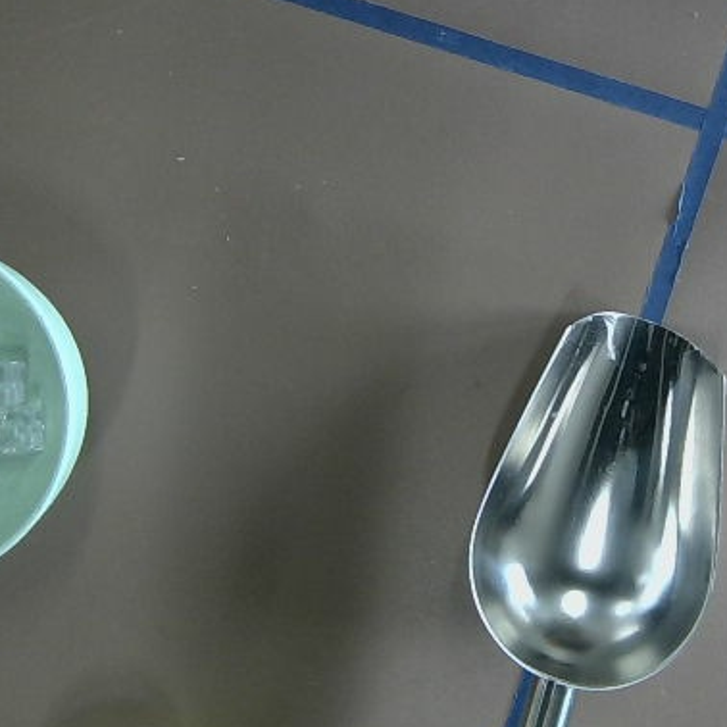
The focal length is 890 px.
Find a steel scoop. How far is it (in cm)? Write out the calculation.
Position in the image: (595, 533)
Endpoints: (585, 687), (606, 315)
Size in pixels = √((606 − 585)² + (687 − 315)²) = 373 px
Physical size ≈ 15.3 cm
Distance = focal length × physical size / size in pixels = 890 × 15.3 / 373 = 36.5 cm
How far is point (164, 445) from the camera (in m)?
0.390
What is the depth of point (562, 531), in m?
0.371
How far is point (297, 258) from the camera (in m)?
0.386
